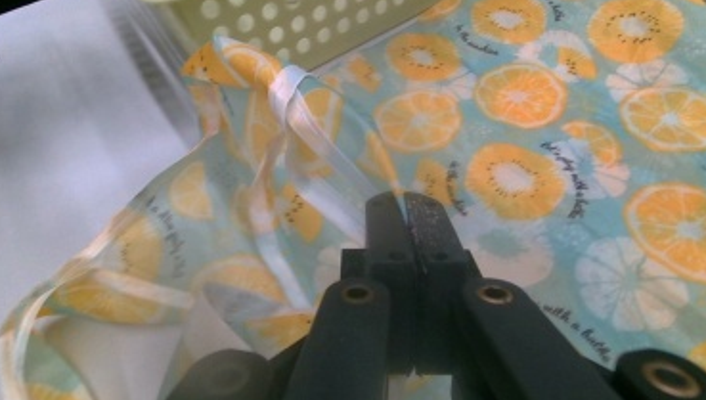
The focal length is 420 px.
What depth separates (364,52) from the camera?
0.267 metres

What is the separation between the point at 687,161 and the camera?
0.202 m

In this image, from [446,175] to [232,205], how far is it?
0.109 metres

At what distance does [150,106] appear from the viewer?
0.937 ft

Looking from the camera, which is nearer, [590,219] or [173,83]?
[590,219]

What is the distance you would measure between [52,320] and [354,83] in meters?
0.193

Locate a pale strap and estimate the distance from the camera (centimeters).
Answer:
(312,123), 12.6 centimeters

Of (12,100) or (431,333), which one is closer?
(431,333)

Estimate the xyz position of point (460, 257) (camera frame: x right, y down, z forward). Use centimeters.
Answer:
(2.1, 1.1, 8.1)

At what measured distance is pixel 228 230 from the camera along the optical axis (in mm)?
205

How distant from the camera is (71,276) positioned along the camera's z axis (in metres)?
0.182

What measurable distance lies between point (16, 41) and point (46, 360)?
31.2 cm

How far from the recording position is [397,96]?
24.6cm

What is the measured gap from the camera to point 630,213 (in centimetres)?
19.0

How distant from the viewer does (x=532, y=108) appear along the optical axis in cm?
23.3

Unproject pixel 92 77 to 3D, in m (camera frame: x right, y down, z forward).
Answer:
(-0.193, -0.091, 0.311)

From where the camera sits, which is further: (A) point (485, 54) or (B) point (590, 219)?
(A) point (485, 54)

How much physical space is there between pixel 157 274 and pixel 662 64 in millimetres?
296
